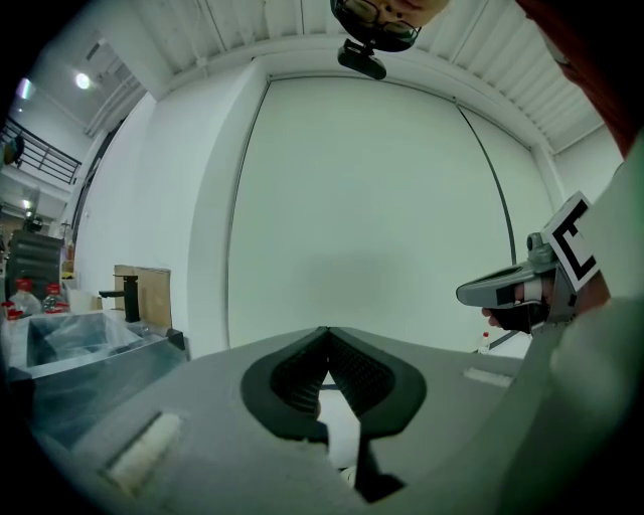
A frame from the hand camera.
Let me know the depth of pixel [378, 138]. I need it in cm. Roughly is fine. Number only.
70
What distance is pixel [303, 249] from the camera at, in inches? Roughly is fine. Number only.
25
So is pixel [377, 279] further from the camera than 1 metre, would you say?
no
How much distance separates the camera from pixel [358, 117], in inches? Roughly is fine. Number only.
28
